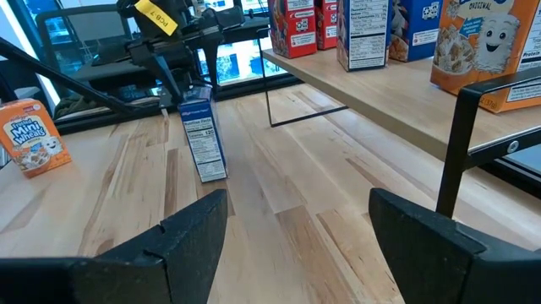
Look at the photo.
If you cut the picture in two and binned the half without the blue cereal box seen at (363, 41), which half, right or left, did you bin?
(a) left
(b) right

a

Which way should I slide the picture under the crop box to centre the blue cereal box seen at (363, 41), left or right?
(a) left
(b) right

a

